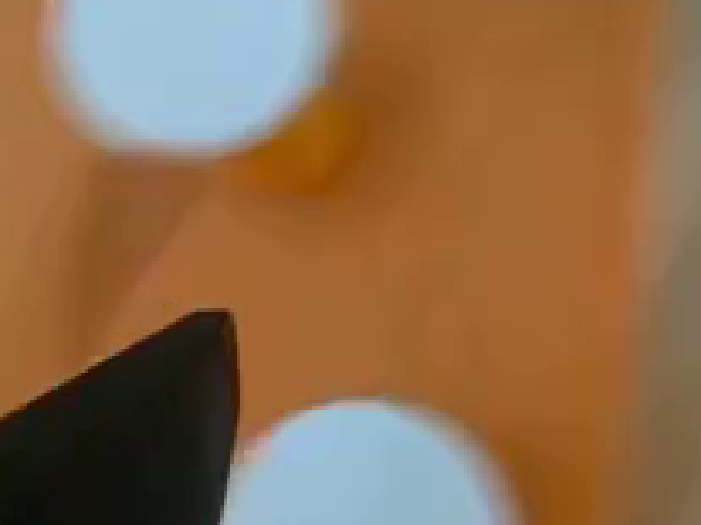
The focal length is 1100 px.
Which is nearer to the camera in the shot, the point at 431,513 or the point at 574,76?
the point at 431,513

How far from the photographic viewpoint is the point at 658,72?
0.238m

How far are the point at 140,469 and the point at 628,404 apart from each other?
16.8 cm

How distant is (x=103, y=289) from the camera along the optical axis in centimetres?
25.3

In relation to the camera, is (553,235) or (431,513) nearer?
(431,513)

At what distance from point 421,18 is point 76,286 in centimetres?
9.9

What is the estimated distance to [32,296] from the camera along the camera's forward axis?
0.839 ft

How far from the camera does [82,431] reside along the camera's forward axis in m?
0.080

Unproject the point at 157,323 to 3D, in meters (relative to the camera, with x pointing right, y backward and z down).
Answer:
(-0.042, -0.251, 0.013)

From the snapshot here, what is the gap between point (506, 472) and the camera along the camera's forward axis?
0.237 meters

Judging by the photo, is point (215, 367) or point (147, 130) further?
point (147, 130)

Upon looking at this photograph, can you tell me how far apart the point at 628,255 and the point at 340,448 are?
92mm

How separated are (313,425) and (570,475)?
0.081 m

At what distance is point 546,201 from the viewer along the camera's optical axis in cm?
24.0

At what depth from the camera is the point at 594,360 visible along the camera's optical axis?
0.773ft

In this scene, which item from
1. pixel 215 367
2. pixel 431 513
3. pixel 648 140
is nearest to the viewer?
pixel 215 367

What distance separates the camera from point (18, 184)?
0.259 m

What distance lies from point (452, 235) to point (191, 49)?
84 millimetres

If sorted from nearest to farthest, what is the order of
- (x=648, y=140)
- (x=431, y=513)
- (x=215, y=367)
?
(x=215, y=367)
(x=431, y=513)
(x=648, y=140)

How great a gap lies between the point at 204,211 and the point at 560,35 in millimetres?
90

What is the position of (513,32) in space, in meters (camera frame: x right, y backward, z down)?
(0.037, -0.244, -0.052)

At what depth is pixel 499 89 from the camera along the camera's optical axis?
0.798ft

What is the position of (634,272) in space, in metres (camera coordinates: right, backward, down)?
(0.062, -0.236, 0.002)
